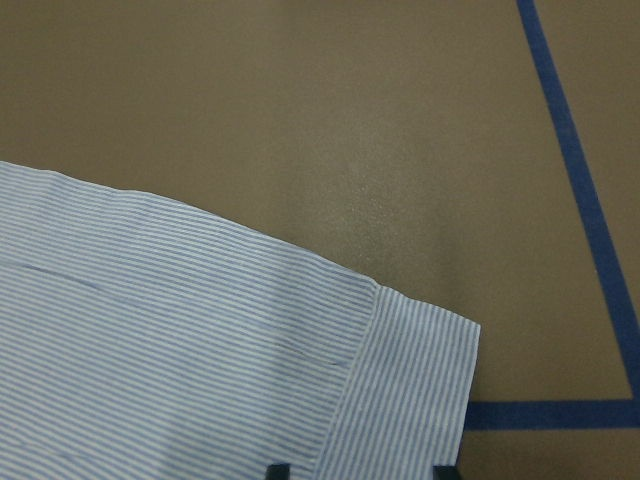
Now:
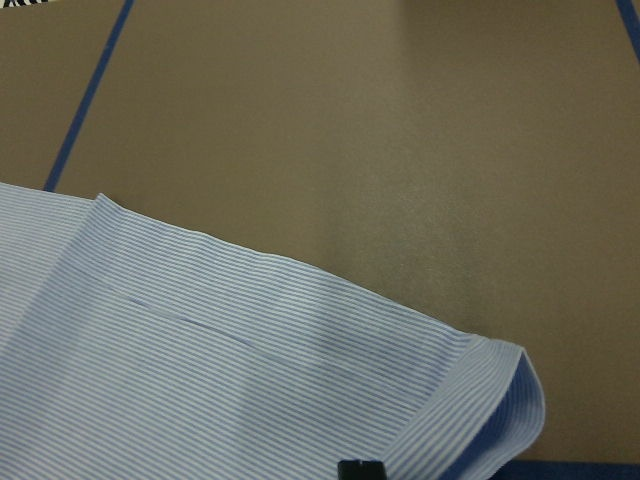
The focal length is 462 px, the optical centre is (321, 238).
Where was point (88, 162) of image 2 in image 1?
out of view
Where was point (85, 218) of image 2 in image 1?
out of view
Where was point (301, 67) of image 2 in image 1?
out of view
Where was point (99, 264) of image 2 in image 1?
out of view
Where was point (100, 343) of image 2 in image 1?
out of view
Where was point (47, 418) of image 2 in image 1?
out of view
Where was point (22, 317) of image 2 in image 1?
out of view
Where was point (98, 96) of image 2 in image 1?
out of view
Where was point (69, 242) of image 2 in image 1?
out of view
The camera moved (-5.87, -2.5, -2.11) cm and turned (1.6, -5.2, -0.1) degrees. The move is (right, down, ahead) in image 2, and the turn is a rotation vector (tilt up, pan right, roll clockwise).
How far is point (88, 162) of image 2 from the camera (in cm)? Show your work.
In image 1: out of view, so can't triangulate
Estimated depth ≈ 33.2 cm
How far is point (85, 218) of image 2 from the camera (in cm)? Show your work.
In image 1: out of view, so can't triangulate
Estimated depth ≈ 30.6 cm
